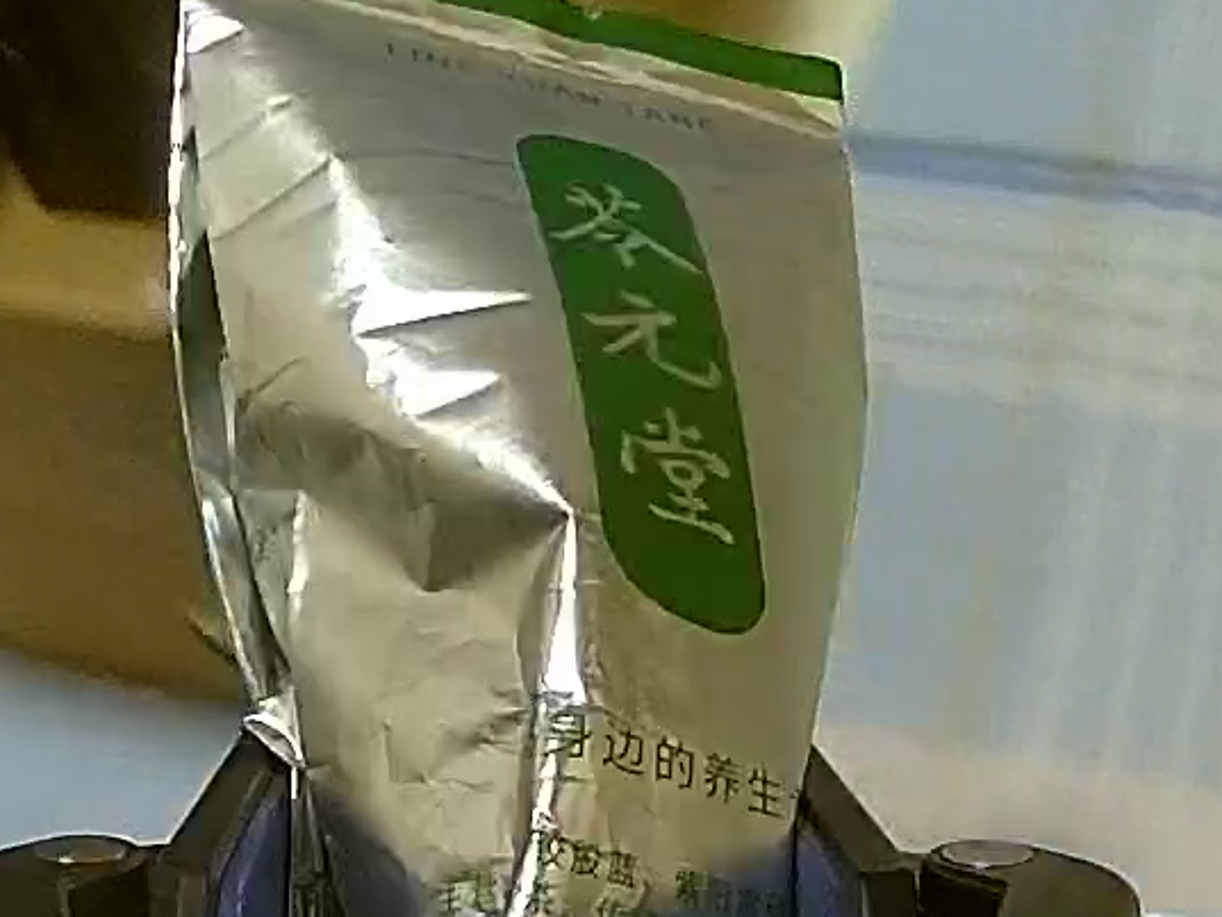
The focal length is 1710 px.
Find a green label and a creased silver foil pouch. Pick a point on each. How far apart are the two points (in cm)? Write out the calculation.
Green label: at (674, 497), depth: about 12.8 cm
Creased silver foil pouch: at (510, 260), depth: about 13.7 cm
Difference in the image plane: about 2.2 cm
Depth difference = 13.7 - 12.8 = 0.9 cm
Distance = sqrt(difference in the image plane^2 + depth difference^2) = sqrt(2.2^2 + 0.9^2) = 2.4 cm
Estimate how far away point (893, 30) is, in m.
0.495
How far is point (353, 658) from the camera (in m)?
0.126
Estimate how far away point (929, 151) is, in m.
0.458
